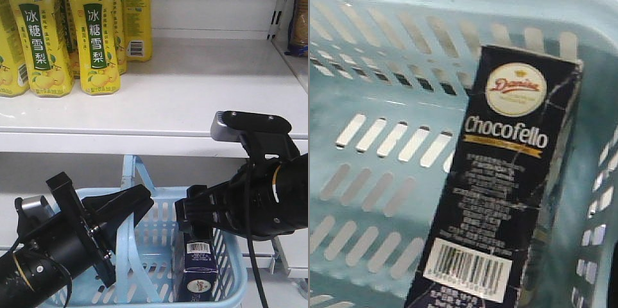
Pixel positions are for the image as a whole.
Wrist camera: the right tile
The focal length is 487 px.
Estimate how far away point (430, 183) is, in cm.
35.9
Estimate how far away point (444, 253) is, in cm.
18.1
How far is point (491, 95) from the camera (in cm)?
18.5
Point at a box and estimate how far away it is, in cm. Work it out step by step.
Pixel: (500, 202)
Endpoints: (442, 190), (538, 215)
Size in the image = sqrt((538 - 442)**2 + (215 - 190)**2) = 99 px
Actual size ~ 3.8 cm
Distance from the camera = focal length * actual size / size in the image = 487 * 3.8 / 99 = 18.7 cm
